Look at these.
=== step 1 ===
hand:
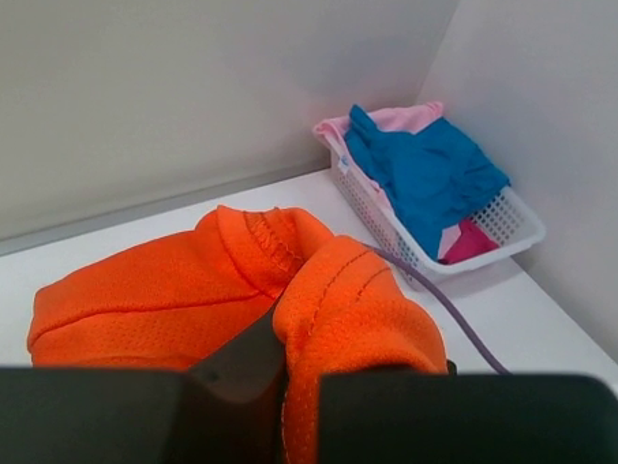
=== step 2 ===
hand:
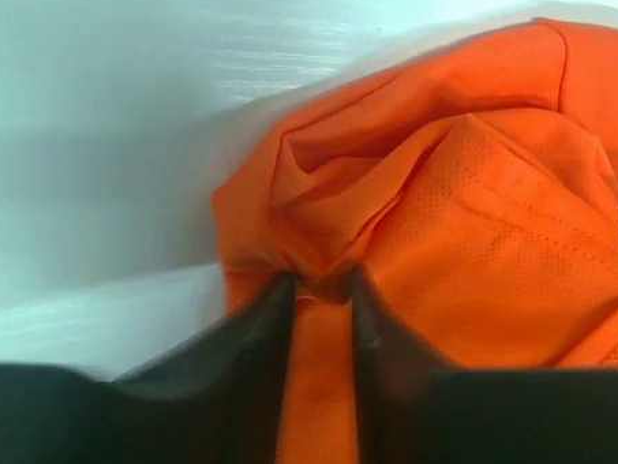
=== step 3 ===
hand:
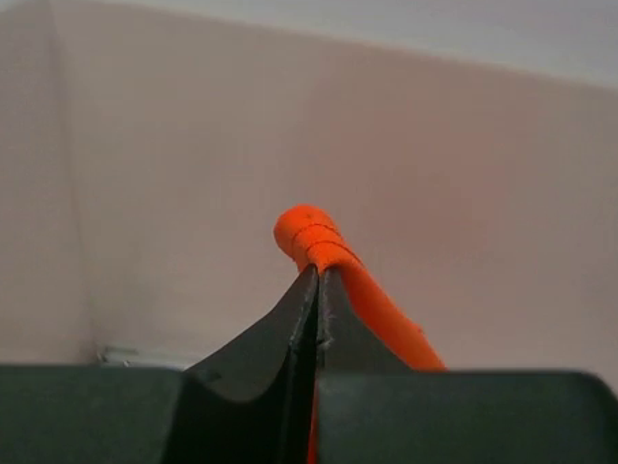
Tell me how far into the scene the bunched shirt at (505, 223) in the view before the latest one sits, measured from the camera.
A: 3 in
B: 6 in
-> B: 6 in
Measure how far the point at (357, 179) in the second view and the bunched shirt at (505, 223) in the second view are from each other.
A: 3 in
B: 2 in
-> B: 2 in
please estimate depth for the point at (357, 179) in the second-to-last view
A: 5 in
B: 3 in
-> A: 5 in
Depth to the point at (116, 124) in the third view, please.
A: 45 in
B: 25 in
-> B: 25 in
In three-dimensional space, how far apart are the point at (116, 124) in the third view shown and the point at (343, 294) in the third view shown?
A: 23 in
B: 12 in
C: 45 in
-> A: 23 in
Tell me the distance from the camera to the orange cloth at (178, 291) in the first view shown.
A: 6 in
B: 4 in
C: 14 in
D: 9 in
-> A: 6 in
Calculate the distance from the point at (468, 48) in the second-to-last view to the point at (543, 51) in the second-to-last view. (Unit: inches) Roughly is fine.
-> 1 in.
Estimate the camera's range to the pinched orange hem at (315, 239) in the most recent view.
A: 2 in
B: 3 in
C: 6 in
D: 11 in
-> C: 6 in
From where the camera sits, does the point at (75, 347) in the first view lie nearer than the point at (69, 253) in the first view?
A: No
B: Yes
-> B: Yes
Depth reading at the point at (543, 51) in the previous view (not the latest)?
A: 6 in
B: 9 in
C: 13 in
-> A: 6 in
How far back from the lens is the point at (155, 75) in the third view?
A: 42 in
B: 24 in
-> B: 24 in
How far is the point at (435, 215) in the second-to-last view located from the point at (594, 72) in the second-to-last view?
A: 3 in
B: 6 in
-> A: 3 in
